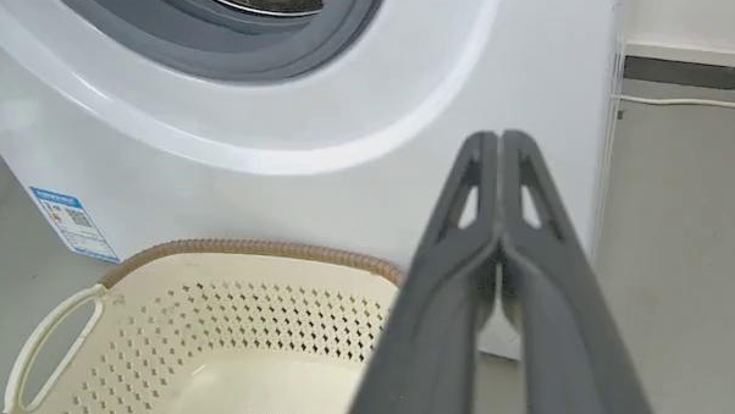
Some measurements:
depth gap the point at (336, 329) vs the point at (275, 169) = 10 cm.
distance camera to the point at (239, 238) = 59 cm.
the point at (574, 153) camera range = 37 cm.
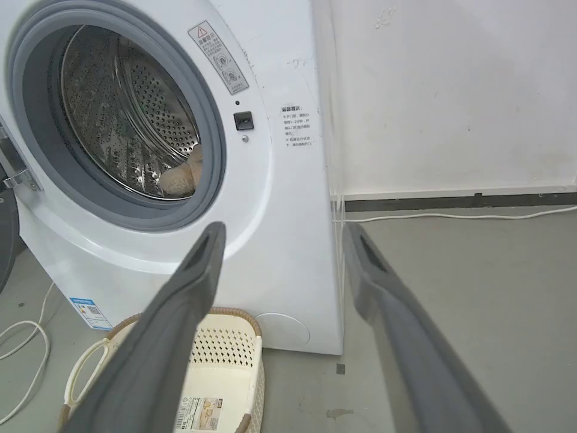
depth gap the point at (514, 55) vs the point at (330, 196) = 31 cm.
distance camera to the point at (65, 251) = 54 cm.
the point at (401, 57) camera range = 72 cm.
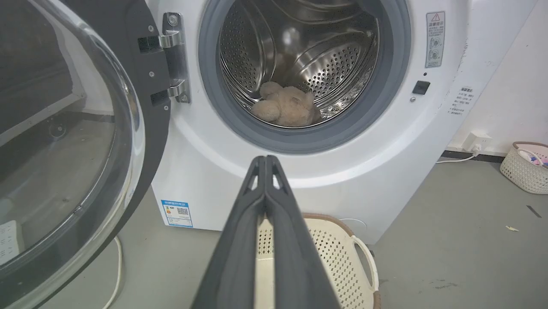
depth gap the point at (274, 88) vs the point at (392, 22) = 36 cm.
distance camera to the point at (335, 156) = 44 cm.
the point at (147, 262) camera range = 53 cm.
